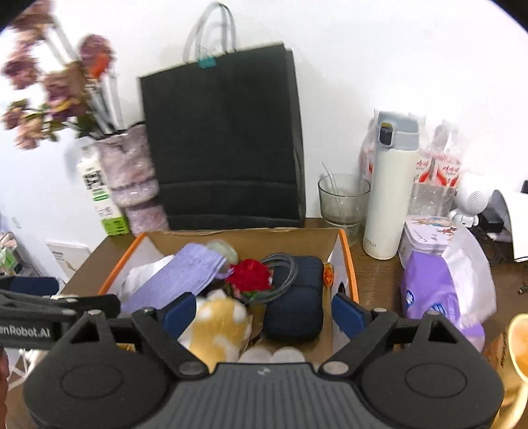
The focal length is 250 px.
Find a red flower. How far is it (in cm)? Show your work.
Location: (249, 275)
Edges: (225, 282), (270, 271)
Span in pixels = √((270 - 225)² + (282 - 271)²) = 46 px
Actual span ≈ 6.0 cm
Depth = focal length · actual span / span in pixels = 250 · 6.0 / 46 = 32.6 cm
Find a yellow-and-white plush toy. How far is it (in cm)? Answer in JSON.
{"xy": [219, 326], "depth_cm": 24.2}
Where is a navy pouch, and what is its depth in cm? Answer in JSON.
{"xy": [295, 303], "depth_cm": 29.4}
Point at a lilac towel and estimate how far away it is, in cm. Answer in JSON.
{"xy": [178, 274], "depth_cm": 31.3}
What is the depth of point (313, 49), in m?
0.310
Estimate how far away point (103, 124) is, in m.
0.332
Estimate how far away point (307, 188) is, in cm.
46.7
